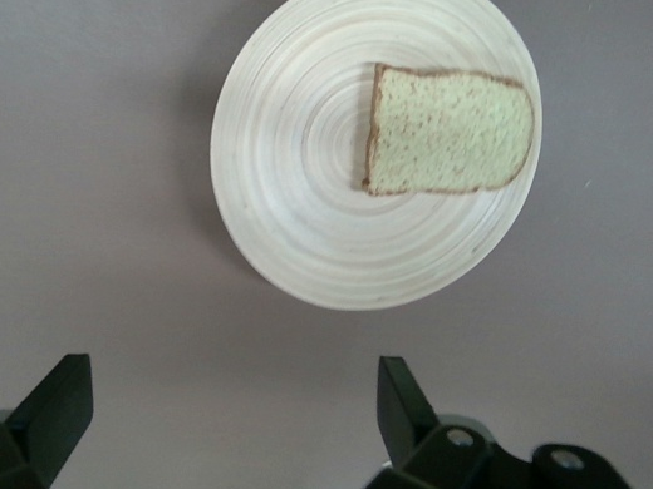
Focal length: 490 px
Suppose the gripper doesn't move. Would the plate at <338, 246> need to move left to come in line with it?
yes
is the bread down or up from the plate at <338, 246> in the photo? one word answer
up
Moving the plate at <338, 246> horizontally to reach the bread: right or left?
right
